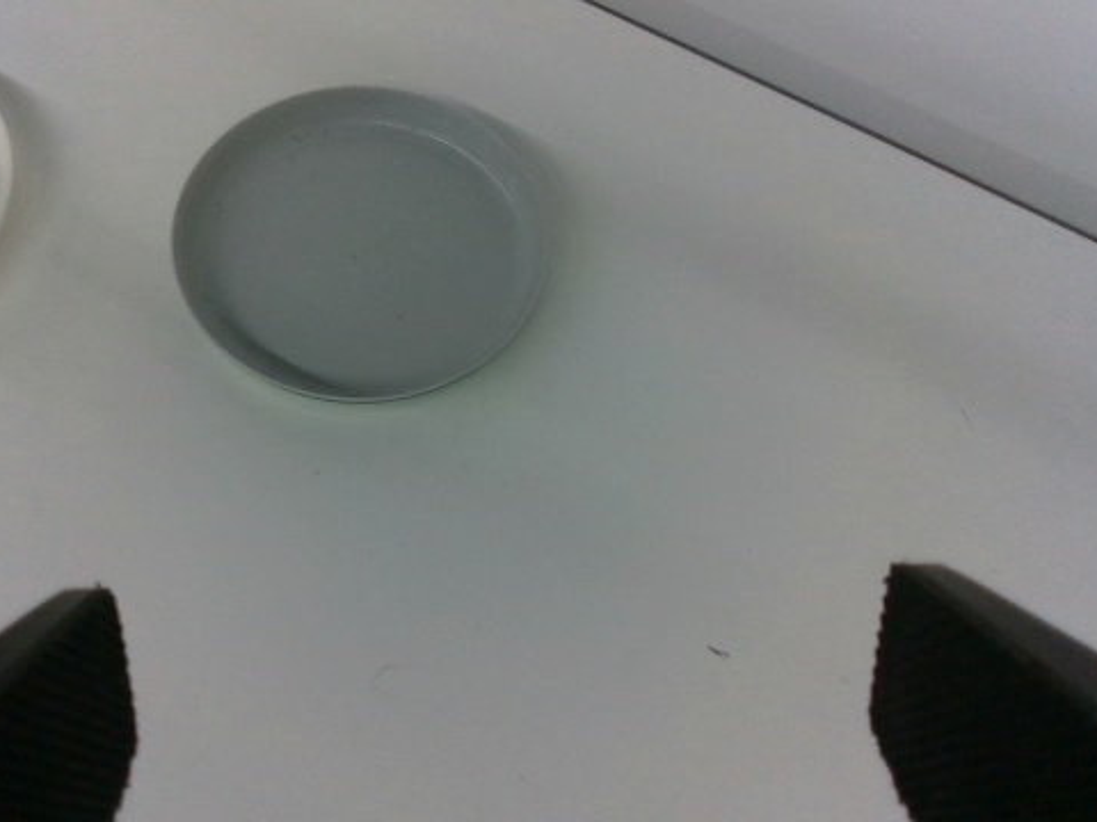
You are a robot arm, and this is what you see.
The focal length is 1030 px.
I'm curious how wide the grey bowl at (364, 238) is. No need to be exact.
I'd estimate 0.19 m.
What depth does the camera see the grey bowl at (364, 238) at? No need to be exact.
0.52 m, roughly.
